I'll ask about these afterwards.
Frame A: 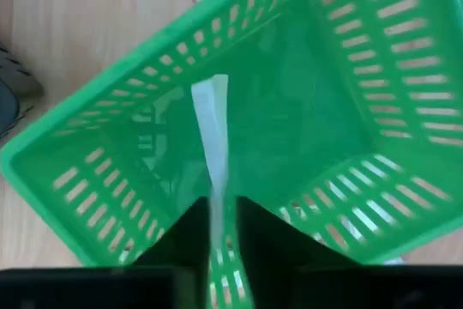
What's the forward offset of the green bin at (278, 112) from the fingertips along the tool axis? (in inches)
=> 1.6 inches
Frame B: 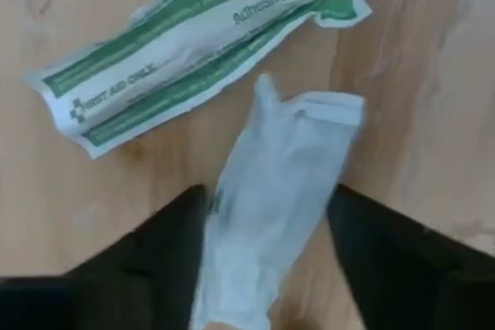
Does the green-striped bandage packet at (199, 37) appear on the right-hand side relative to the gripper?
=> No
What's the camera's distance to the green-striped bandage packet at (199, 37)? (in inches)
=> 3.3 inches
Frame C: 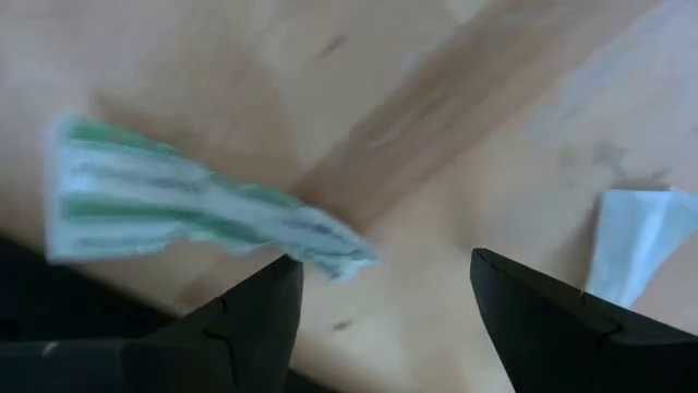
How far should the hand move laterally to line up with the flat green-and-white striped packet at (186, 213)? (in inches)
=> Left by 2.1 inches
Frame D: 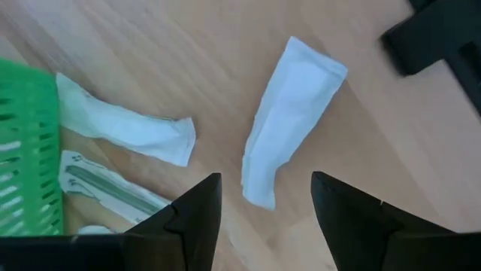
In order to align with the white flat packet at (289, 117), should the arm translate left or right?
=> Right
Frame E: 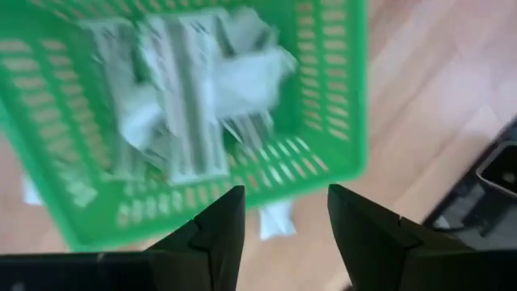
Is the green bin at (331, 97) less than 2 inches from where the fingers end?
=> No
